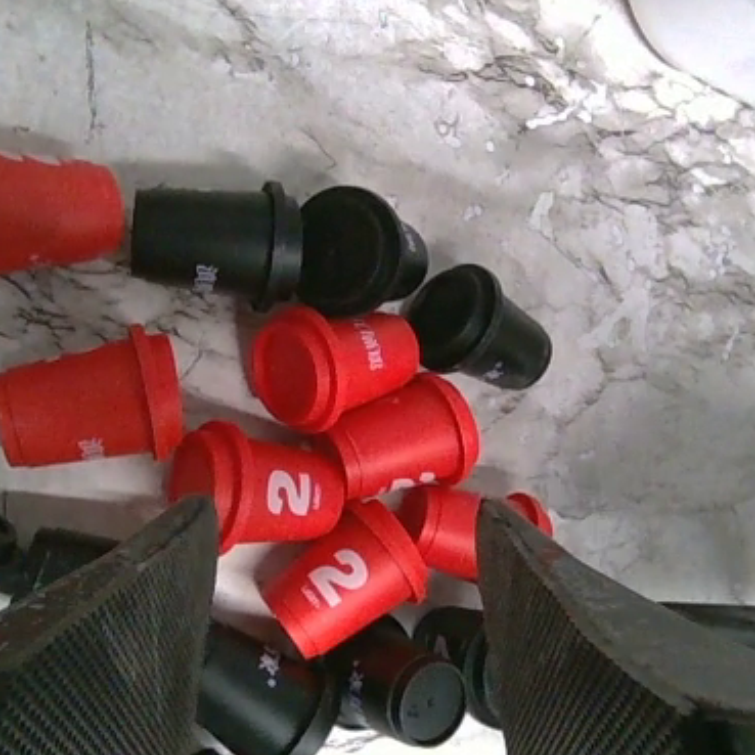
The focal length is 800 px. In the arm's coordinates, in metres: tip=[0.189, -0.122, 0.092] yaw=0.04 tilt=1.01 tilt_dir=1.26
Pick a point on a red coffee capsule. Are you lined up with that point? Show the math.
Red coffee capsule: at (279, 494)
Going straight down, the gripper lands at: (176, 489)
Gap right in the picture ≈ 0.019 m
Gap up in the picture ≈ -0.001 m
Picture right, in the arm's axes = (cos(yaw), sin(yaw)) = (cos(0.04), sin(0.04)) = (0.999, 0.040)
Picture up, in the arm's axes = (-sin(yaw), cos(yaw)) = (-0.040, 0.999)
Move = gap right · picture right + gap up · picture up = 0.019 · (0.999, 0.040) + (-0.001) · (-0.040, 0.999) = (0.019, 0.000) m
Goal = tip + move = (0.189, -0.122) + (0.019, 0.000) = (0.208, -0.122) m
Length of the move = √(0.019² + 0.000²) = 0.019 m
Lined up (within 0.02 m)? 0.019 < 0.02, so yes
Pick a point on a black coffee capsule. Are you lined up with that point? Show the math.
Black coffee capsule: at (469, 330)
Going straight down, the gripper lands at: (176, 489)
Gap right in the picture ≈ 0.080 m
Gap up in the picture ≈ 0.047 m
Picture right, in the arm's axes = (cos(yaw), sin(yaw)) = (cos(0.04), sin(0.04)) = (0.999, 0.040)
Picture up, in the arm's axes = (-sin(yaw), cos(yaw)) = (-0.040, 0.999)
Move = gap right · picture right + gap up · picture up = 0.080 · (0.999, 0.040) + 0.047 · (-0.040, 0.999) = (0.078, 0.050) m
Goal = tip + move = (0.189, -0.122) + (0.078, 0.050) = (0.267, -0.072) m
Length of the move = √(0.078² + 0.050²) = 0.093 m
Lined up (within 0.02 m)? 0.093 ≥ 0.02, so no
